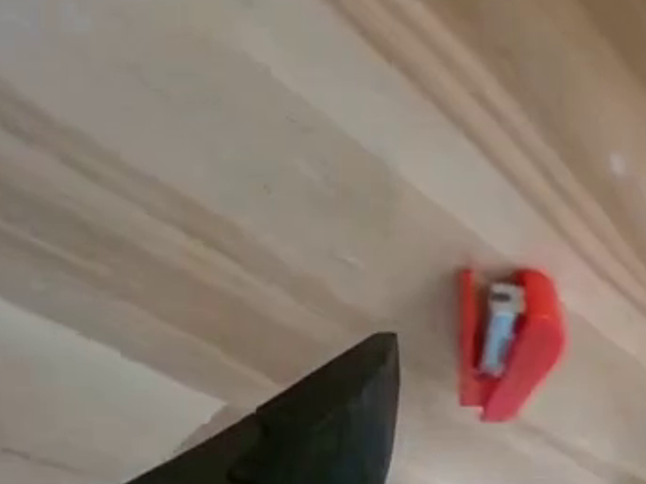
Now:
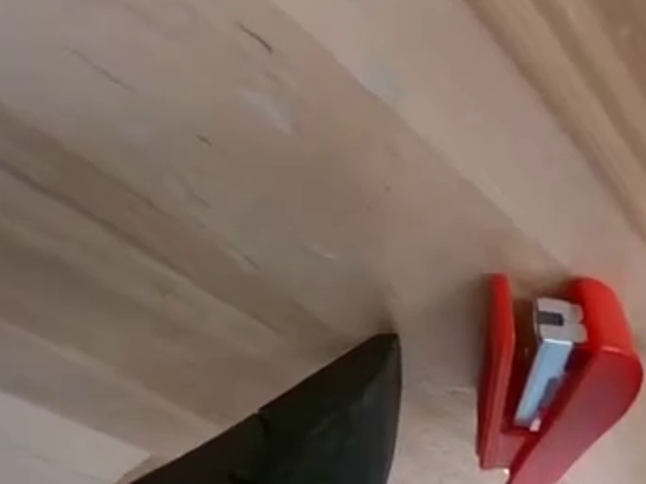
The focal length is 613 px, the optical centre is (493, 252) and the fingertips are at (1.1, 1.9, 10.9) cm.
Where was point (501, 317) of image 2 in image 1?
[469, 297]
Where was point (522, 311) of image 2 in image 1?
[483, 292]
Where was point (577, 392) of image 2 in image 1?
[521, 348]
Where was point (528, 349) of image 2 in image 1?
[486, 318]
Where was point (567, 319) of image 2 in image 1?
[513, 297]
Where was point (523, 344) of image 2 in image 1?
[483, 315]
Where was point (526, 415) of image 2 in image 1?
[488, 365]
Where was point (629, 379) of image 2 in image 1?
[557, 337]
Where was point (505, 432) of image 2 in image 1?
[475, 378]
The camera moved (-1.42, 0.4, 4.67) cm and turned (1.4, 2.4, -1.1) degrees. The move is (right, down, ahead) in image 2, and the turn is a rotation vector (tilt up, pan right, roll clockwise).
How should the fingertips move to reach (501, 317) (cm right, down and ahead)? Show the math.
Match in image 1: (469, 297)
Lens distortion: small
With the camera's turn undone = (469, 297) rotated by (-1.4, -2.4, 1.1) degrees = (442, 312)
Shift in x = 442 - 501 = -59 px
Pixels from centre = 442 - 493 = -51 px
Depth = (focal length * move right - pixels from centre * move ahead) / shift = (613 * (-1.42) - (-51) * 4.67) / (-59) = (-870.46 - (-238.17)) / (-59) = -632.29 / (-59) = 10.7 cm
Right of the camera = (x - centre x) * depth / focal length = (501 - 493) * 10.7 / 613 = 0.1 cm
Down from the camera = (y - centre y) * depth / focal length = (317 - 252) * 10.7 / 613 = 1.1 cm
From the fingertips = (right, down, depth) - fingertips = (0.1, 1.1, 10.7) - (1.1, 1.9, 10.9) = (-1.0, -0.8, -0.2) cm
Would the fingertips close on that exact spot? yes
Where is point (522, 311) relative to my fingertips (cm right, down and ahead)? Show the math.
Match in image 1: (483, 292)
Lens distortion: small
With the camera's turn undone = (483, 292) rotated by (-1.4, -2.4, 1.1) degrees = (456, 307)
Shift in x = 456 - 522 = -66 px
Pixels from centre = 456 - 493 = -37 px
Depth = (focal length * move right - pixels from centre * move ahead) / shift = (613 * (-1.42) - (-37) * 4.67) / (-66) = (-870.46 - (-172.79)) / (-66) = -697.67 / (-66) = 10.6 cm
Right of the camera = (x - centre x) * depth / focal length = (522 - 493) * 10.6 / 613 = 0.5 cm
Down from the camera = (y - centre y) * depth / focal length = (311 - 252) * 10.6 / 613 = 1.0 cm
From the fingertips = (right, down, depth) - fingertips = (0.5, 1.0, 10.6) - (1.1, 1.9, 10.9) = (-0.6, -0.9, -0.3) cm
Would the fingertips close on that exact spot? yes
